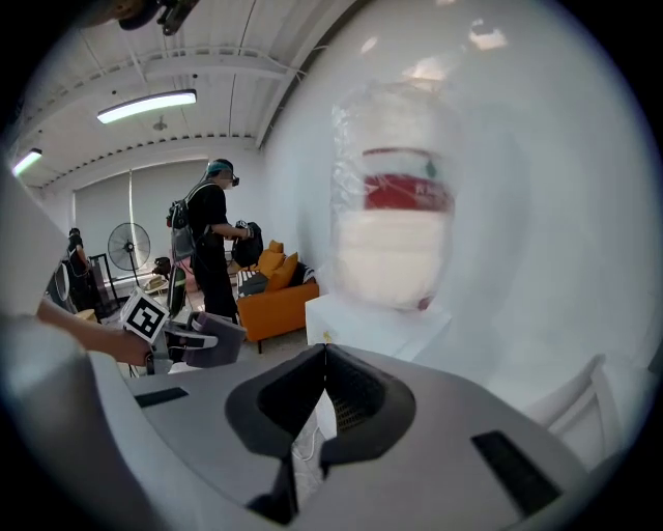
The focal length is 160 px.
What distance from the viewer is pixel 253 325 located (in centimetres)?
111.2

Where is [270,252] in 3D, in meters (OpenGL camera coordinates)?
(-0.836, 0.193, -2.119)

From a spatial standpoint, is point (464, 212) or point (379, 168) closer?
point (379, 168)

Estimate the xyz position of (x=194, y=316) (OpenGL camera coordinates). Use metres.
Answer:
(-0.292, -0.109, -0.265)

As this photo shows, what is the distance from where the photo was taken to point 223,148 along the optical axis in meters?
2.126

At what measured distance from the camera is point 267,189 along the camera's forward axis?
2.363 meters

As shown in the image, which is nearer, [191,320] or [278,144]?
[191,320]

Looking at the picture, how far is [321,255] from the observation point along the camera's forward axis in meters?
1.241

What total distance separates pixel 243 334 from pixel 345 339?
0.833ft

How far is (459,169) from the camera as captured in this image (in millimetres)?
372

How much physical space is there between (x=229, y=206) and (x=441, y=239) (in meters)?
3.155

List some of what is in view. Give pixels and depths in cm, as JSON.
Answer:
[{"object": "bottle", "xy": [394, 228], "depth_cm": 23.0}, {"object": "orange sofa", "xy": [275, 296], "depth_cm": 116.3}, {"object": "standing person", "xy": [211, 243], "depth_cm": 94.3}]

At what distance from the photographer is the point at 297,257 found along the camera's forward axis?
1.575 m

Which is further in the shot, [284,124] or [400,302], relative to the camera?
[284,124]

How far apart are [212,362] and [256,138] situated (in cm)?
352.9

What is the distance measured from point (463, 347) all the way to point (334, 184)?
679 millimetres

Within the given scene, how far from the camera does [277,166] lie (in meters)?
1.871

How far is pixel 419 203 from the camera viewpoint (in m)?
0.210
